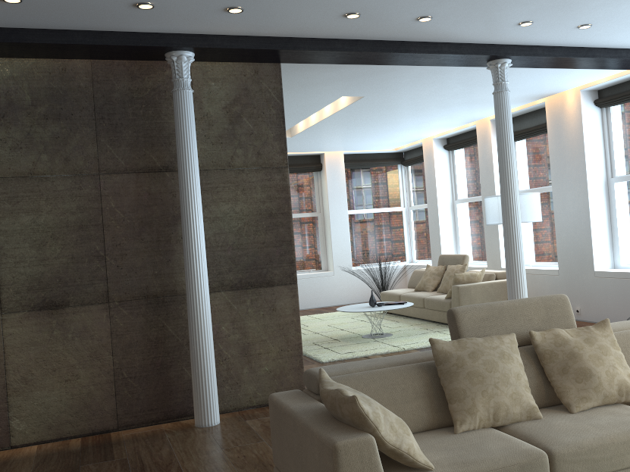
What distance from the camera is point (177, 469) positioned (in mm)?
4268

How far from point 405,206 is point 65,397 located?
9794 millimetres

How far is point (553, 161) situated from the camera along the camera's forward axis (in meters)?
9.08

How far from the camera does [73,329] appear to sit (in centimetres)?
520

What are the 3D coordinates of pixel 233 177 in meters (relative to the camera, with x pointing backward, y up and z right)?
(-5.63, 0.49, -0.68)

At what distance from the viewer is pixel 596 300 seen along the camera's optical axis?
27.9 feet

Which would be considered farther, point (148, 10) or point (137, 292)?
point (137, 292)

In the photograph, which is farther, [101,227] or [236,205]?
[236,205]

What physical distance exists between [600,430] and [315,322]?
7757 mm

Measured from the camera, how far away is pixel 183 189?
521cm

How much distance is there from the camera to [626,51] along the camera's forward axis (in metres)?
6.48

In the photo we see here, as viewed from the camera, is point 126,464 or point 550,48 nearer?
point 126,464

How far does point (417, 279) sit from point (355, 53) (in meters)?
6.17

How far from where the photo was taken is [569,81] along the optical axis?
7.87 m

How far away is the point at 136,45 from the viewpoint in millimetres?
4980

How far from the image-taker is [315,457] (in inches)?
112

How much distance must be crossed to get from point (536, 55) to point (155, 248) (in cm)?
383

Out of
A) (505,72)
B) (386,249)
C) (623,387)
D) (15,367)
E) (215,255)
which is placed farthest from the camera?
(386,249)

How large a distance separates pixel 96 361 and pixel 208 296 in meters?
0.98

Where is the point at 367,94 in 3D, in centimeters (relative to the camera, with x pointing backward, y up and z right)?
(-780, 165, 61)

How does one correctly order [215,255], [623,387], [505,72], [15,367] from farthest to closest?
[505,72] > [215,255] > [15,367] > [623,387]

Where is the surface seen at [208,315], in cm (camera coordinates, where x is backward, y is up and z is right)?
(-524, -62, -83)

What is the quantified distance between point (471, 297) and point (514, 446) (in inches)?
238
